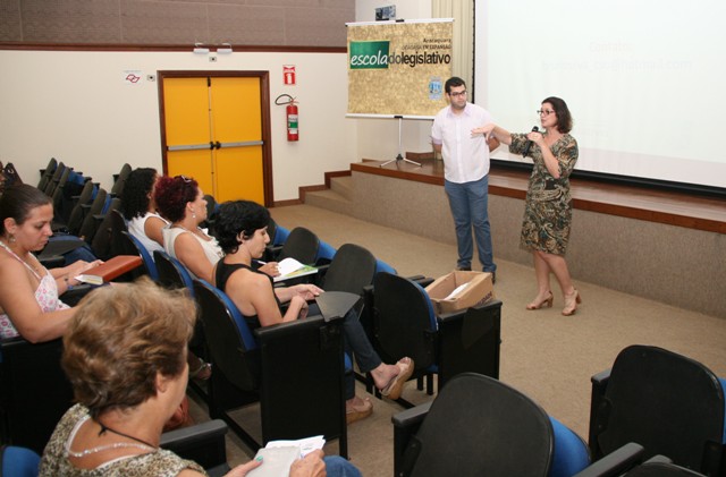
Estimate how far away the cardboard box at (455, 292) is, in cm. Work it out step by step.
Edge pixels: (430, 299), (492, 279)
Real span ~ 33.8 cm
Span in the image = sqrt((492 - 430)**2 + (299 - 279)**2) = 65 px
Focal length ~ 680 px
Depth = focal length * real span / span in the image = 680 * 33.8 / 65 = 353.6 cm
